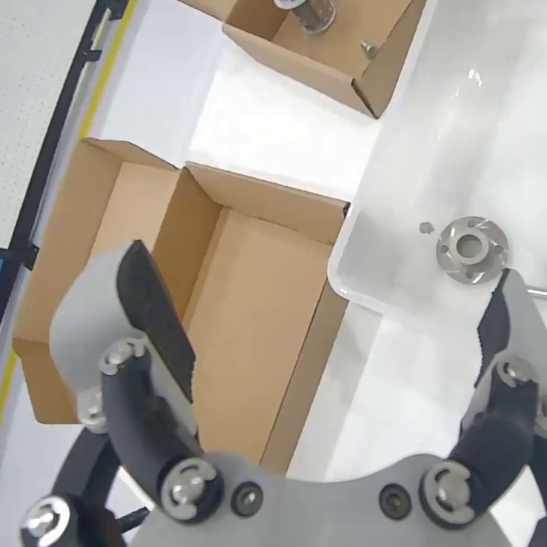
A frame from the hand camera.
How much is the width of the flange? Tell me briefly. The flange is roughly 5.4 centimetres across.
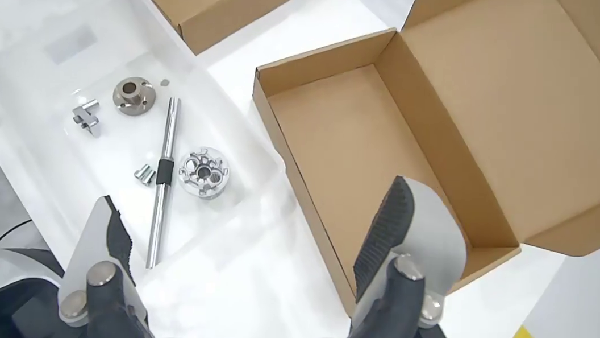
How much is the width of the flanged hub? Tell me briefly. The flanged hub is roughly 5.5 centimetres across.
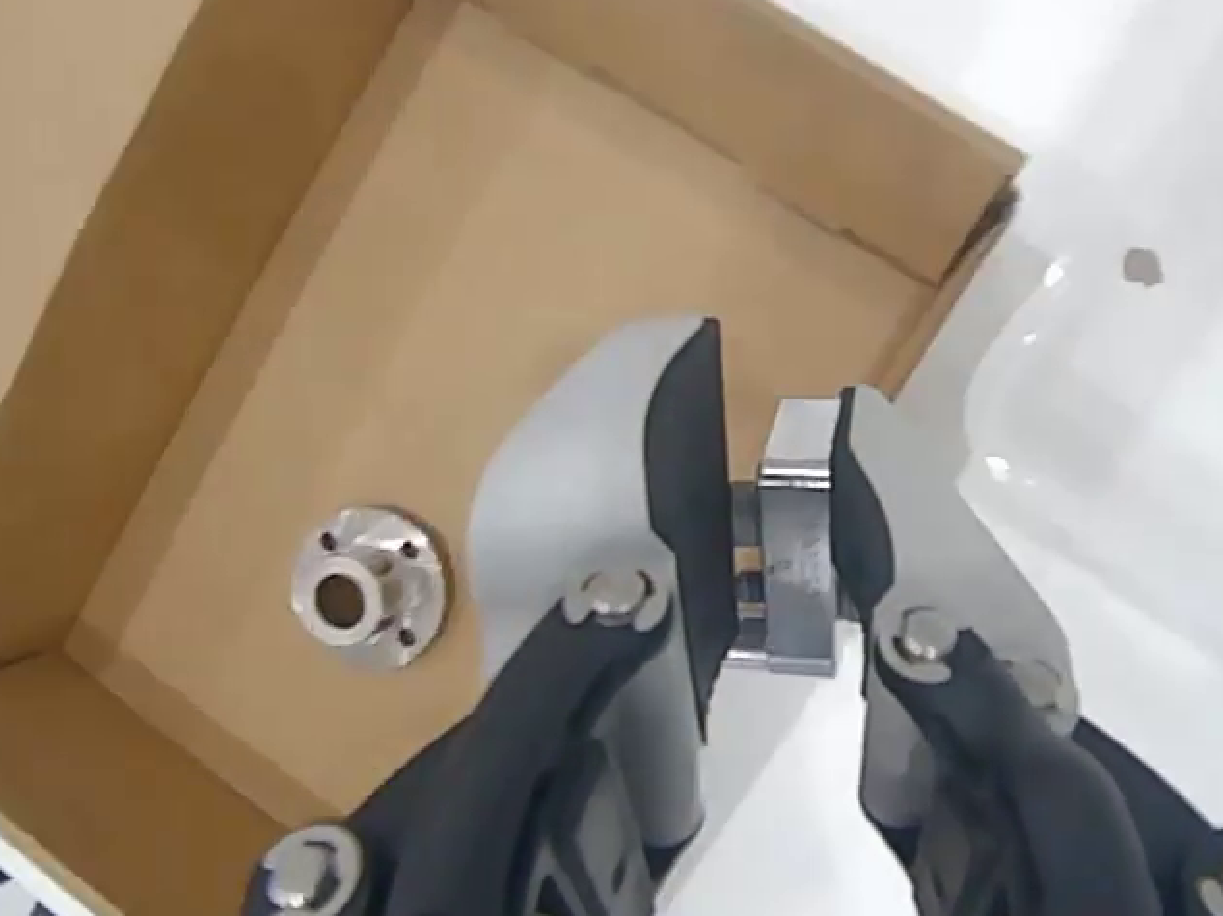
How much is the width of the silver flange hub? Tell me briefly. The silver flange hub is roughly 5.5 centimetres across.
